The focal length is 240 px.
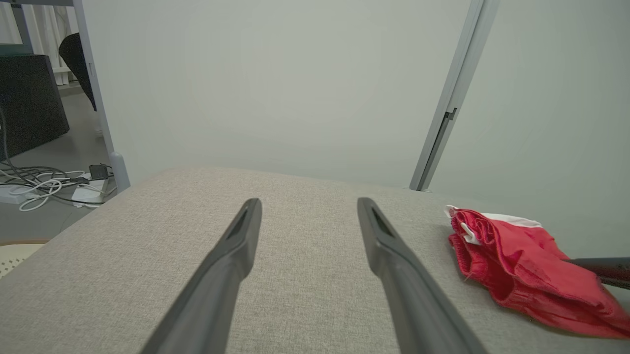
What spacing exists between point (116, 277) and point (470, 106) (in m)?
0.821

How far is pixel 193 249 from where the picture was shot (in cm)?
26.3

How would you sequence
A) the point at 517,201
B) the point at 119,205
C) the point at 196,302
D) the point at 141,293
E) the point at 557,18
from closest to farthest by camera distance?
the point at 196,302 → the point at 141,293 → the point at 119,205 → the point at 557,18 → the point at 517,201

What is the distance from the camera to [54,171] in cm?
103.4

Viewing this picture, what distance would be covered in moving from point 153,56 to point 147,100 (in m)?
0.121

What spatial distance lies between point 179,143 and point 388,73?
2.083 feet

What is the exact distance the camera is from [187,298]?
0.200 feet

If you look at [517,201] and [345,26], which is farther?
[517,201]

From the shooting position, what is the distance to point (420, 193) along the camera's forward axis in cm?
46.3

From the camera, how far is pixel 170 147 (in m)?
0.741

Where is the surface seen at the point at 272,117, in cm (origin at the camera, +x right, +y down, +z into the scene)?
(-11.9, -19.9, 68.6)

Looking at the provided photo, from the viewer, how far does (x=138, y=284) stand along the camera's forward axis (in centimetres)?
22.0

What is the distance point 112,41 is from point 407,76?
771mm

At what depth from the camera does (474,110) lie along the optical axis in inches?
26.10

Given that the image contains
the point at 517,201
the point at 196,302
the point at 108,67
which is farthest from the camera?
the point at 517,201

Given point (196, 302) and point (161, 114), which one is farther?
point (161, 114)

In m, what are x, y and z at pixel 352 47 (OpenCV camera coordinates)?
(0.096, -0.351, 0.600)

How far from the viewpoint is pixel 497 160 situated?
28.40 inches

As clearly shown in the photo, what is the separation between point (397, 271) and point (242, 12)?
27.47 inches

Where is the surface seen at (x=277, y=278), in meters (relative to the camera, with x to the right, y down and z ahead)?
(-0.036, 0.090, 0.240)

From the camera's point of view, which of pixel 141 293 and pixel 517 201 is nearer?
pixel 141 293

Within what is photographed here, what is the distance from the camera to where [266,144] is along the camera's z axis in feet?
2.377

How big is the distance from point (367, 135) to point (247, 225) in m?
0.662
